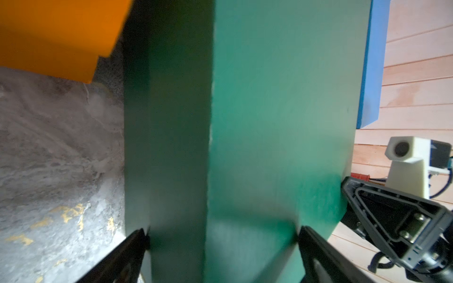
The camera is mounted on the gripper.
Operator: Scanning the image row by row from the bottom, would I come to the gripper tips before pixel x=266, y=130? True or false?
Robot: True.
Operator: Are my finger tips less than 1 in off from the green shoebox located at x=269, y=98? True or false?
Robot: False.
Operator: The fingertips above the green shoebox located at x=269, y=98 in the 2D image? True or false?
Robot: False.
